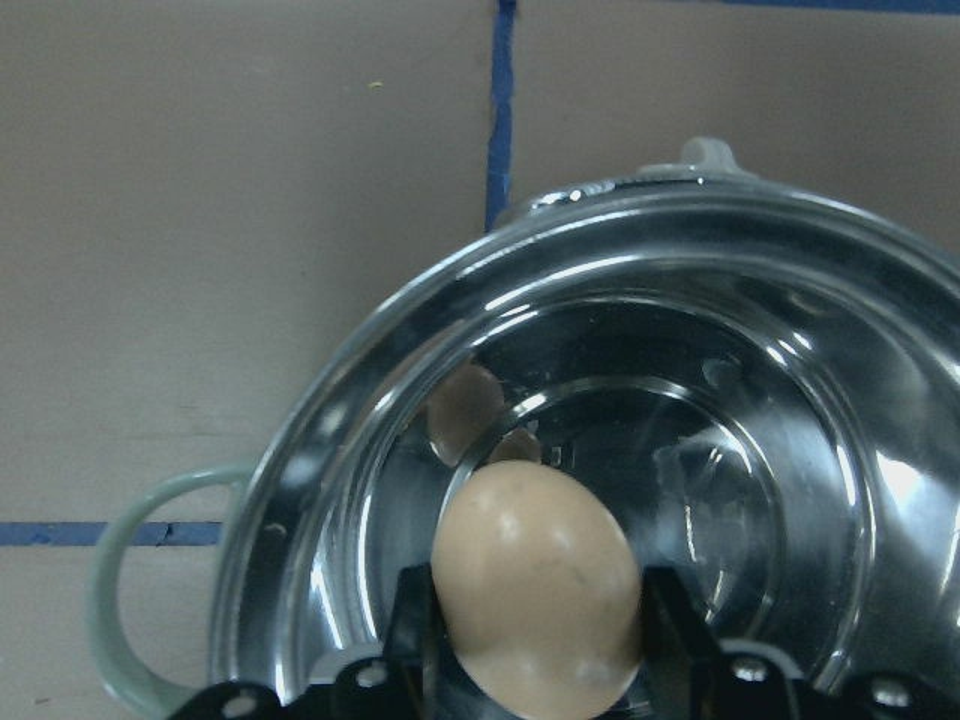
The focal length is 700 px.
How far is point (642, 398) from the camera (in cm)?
26.0
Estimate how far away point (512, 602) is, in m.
0.14
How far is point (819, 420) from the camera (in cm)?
24.9
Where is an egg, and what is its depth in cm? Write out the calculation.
Location: (534, 566)
Edges: (437, 590), (639, 590)
Span in the image = 639 - 437 = 202 px
True span ≈ 4.3 cm
Depth = focal length · true span / span in the image = 700 · 4.3 / 202 = 14.9 cm
